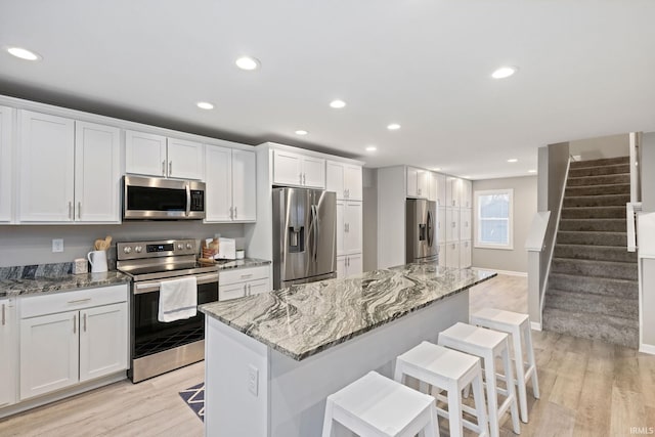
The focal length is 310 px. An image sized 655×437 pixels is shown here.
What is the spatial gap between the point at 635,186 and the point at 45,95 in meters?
6.82

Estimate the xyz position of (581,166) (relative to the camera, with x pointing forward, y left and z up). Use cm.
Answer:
(626, -511, 105)

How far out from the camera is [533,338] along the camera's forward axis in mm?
3715

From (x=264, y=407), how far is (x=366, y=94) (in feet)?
7.31

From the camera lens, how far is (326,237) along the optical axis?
4.05 metres

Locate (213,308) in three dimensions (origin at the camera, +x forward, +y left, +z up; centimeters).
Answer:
(164, 60, -47)

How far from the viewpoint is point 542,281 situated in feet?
13.8

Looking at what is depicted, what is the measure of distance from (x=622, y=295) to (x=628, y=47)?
3565mm

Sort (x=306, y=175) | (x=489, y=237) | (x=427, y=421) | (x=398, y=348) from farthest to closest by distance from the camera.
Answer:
(x=489, y=237), (x=306, y=175), (x=398, y=348), (x=427, y=421)

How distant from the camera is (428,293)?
2.00 metres

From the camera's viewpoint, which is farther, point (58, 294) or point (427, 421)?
point (58, 294)

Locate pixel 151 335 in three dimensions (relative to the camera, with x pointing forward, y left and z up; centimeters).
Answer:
(280, 158, -105)

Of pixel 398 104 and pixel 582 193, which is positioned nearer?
pixel 398 104

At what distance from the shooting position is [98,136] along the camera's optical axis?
9.00 feet

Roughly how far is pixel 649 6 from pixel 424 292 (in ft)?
5.91

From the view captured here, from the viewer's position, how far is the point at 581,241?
4.93m

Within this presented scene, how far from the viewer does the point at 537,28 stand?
1.62 metres

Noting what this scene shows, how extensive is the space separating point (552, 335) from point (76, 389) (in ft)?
16.2

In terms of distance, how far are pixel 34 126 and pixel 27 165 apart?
0.31m

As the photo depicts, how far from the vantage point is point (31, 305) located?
2244 millimetres

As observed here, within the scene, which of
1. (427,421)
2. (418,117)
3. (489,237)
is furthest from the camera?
(489,237)

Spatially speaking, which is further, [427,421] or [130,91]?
[130,91]

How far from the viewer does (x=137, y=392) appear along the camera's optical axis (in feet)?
8.39
